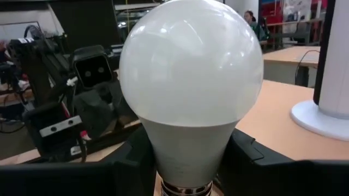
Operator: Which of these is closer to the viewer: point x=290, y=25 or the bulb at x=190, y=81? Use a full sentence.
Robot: Looking at point x=290, y=25 and the bulb at x=190, y=81, what sits nearer the lens is the bulb at x=190, y=81.
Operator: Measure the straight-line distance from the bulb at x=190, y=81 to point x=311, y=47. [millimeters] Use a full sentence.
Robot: The distance from the bulb at x=190, y=81 to point x=311, y=47 is 2145mm.
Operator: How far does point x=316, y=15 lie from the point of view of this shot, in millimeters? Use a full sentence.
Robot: Along the camera's viewing axis, point x=316, y=15 is 4243mm out.
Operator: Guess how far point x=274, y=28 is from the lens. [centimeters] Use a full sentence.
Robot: In camera coordinates, point x=274, y=28 has a depth of 491.2cm.
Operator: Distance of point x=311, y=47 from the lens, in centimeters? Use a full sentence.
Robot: From the lens, point x=311, y=47 is about 169.3cm away.
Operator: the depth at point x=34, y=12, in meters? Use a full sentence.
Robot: The distance from the camera to point x=34, y=12 is 4.115m.
